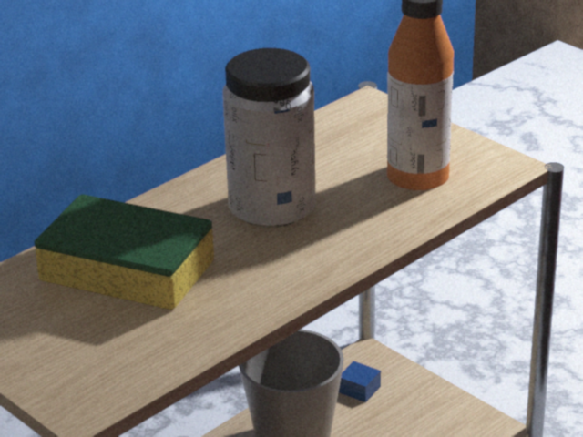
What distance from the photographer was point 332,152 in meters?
1.267

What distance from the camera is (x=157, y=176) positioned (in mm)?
1868

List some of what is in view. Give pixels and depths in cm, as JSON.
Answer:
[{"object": "sponge", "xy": [125, 250], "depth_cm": 108.8}, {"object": "block", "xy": [360, 381], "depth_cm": 141.4}]

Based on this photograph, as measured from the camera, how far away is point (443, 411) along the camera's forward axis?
1.405 m

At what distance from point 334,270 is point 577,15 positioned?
1.008 meters

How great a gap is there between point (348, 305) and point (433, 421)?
0.208 meters

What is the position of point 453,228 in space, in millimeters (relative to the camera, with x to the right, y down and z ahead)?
(120, 7, 1171)

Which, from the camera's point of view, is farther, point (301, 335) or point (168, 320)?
point (301, 335)

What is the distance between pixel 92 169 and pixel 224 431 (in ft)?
1.646

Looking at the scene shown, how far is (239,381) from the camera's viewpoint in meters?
1.469

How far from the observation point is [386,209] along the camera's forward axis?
46.90 inches

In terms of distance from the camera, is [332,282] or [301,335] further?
[301,335]

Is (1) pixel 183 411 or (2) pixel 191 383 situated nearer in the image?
(2) pixel 191 383

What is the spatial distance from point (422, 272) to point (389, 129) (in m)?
0.431

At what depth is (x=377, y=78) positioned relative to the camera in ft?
6.810

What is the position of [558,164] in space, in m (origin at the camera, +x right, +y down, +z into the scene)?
(0.210, -0.043, 1.243)

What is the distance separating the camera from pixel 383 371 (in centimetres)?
145.6

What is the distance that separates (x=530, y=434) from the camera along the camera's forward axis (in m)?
1.375
